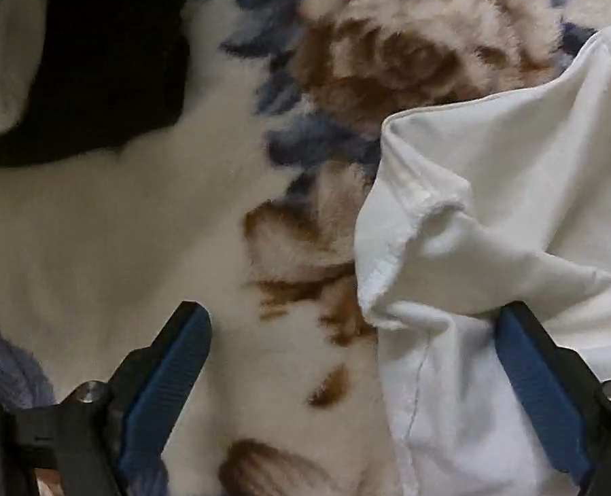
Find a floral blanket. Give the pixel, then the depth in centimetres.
(90, 246), 16.7cm

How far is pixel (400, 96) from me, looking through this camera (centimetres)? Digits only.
15.2

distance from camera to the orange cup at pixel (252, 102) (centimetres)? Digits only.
No orange cup in this image

